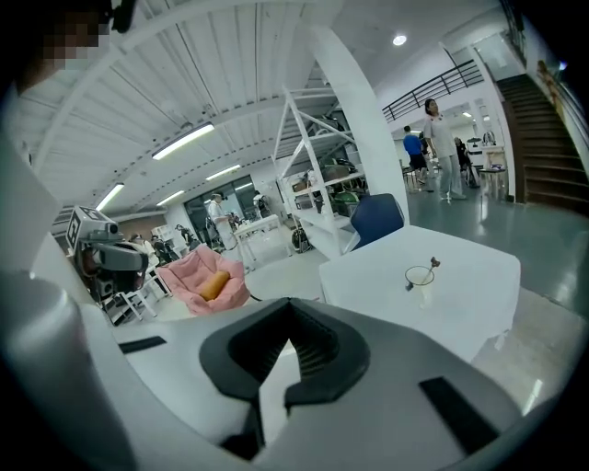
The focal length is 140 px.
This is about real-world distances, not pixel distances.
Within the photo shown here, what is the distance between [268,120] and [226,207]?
121.27 inches

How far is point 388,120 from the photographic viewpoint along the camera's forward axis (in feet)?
16.14

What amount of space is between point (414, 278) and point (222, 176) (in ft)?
17.31

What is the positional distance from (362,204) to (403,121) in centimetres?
703.5

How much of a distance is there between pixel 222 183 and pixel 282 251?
334.9 centimetres

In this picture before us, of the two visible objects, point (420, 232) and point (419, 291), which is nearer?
point (419, 291)

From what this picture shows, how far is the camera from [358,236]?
1280 millimetres

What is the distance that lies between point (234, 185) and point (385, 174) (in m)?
4.57

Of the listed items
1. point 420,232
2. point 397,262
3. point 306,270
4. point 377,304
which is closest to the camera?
point 377,304

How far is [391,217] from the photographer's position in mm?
923

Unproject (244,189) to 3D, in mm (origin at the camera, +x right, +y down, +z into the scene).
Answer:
(-1707, -1460, 4527)

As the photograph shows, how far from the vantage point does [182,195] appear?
4.09 metres

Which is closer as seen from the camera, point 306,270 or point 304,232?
point 306,270

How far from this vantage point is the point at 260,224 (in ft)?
7.99

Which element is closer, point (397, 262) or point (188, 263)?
point (397, 262)

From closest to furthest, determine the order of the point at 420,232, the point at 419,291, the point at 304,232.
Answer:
the point at 419,291
the point at 420,232
the point at 304,232

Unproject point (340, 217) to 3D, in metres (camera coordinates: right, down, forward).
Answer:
(0.516, -0.168, 1.521)

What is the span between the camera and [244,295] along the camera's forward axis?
127.1cm

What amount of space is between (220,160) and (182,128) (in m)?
2.75

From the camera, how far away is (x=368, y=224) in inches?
43.32

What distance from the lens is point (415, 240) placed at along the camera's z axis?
0.56m

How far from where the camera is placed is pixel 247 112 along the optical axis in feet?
6.57

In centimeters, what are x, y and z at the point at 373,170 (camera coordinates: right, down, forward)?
(68.8, -53.9, 106.3)
